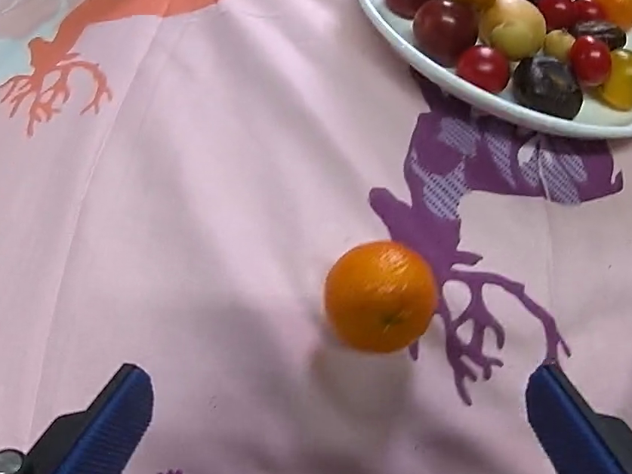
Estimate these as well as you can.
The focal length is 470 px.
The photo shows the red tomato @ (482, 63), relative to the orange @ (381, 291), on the right.
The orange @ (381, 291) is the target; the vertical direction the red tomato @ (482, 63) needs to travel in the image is down.
